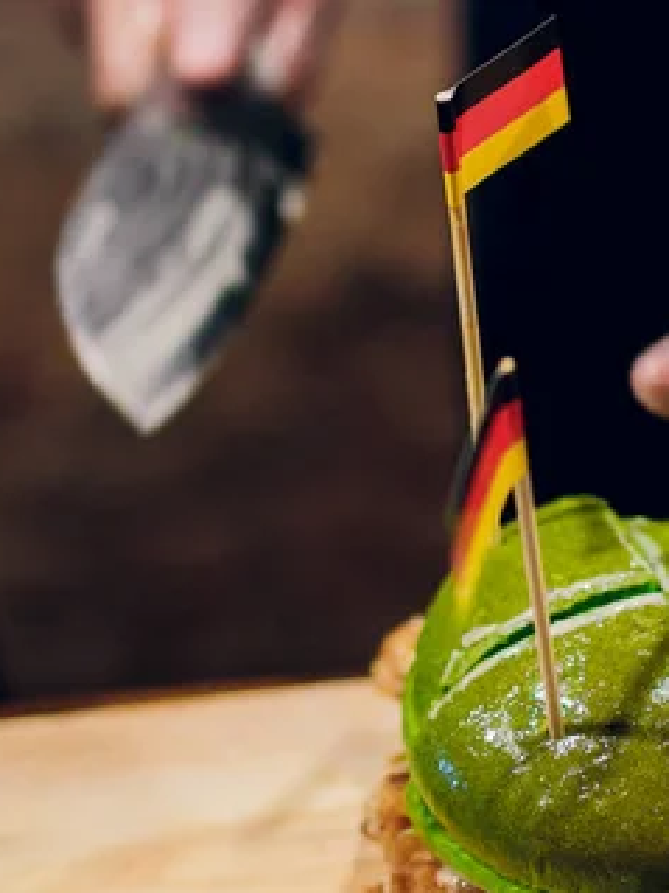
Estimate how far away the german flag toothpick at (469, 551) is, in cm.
41.6
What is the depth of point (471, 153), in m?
0.444
